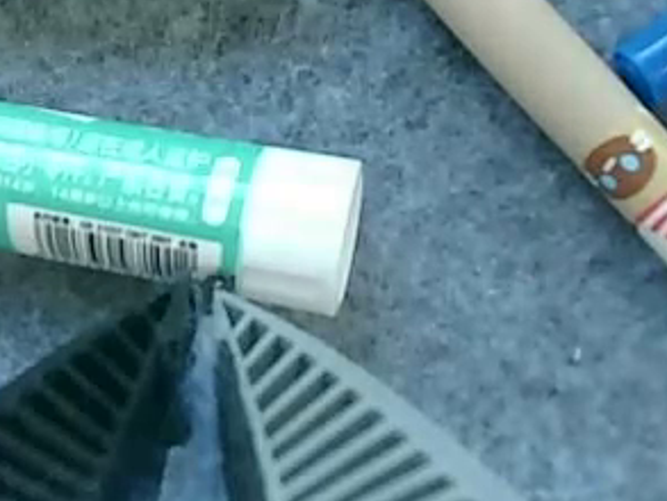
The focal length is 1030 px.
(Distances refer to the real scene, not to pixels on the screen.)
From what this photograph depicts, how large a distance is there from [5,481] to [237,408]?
2.7 cm

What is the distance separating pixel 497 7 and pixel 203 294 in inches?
2.07

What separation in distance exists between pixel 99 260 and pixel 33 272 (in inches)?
0.64

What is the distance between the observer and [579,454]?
0.450 ft

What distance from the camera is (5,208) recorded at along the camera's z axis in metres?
0.13

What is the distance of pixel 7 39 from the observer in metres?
0.14

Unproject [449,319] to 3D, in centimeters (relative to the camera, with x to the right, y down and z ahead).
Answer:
(1.5, 0.9, 13.9)

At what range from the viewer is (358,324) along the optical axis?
140mm

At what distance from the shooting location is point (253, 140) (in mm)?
142

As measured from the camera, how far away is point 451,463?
100mm

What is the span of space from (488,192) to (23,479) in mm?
72

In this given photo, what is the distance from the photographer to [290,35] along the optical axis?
14.2 cm

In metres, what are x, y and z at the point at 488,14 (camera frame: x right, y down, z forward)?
(0.020, -0.030, 0.132)

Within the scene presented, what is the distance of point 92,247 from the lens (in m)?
0.13

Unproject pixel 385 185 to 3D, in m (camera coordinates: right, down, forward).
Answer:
(0.007, -0.009, 0.140)

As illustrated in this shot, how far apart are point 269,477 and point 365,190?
0.171 feet

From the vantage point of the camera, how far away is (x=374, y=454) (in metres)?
0.10

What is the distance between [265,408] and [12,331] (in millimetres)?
52
